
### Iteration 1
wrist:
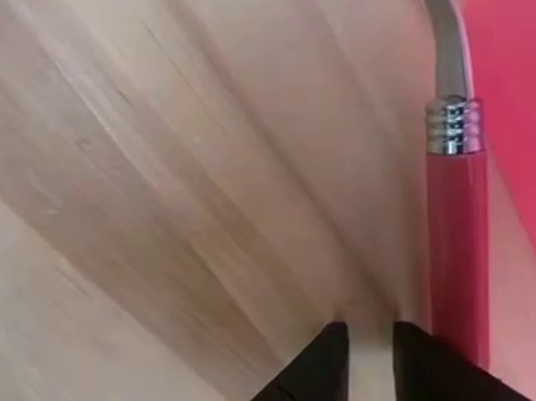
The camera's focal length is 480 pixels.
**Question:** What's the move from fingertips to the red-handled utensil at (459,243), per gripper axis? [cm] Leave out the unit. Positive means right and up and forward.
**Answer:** [1.6, 2.5, -0.4]


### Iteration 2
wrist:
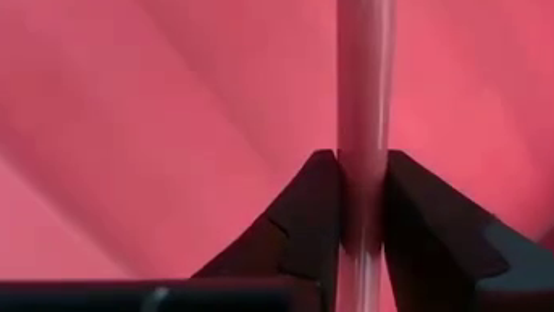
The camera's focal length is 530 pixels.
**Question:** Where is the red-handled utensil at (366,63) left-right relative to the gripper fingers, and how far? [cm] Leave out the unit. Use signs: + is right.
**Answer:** -0.2

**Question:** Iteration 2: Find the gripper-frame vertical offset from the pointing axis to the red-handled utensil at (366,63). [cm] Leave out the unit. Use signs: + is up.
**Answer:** 2.7

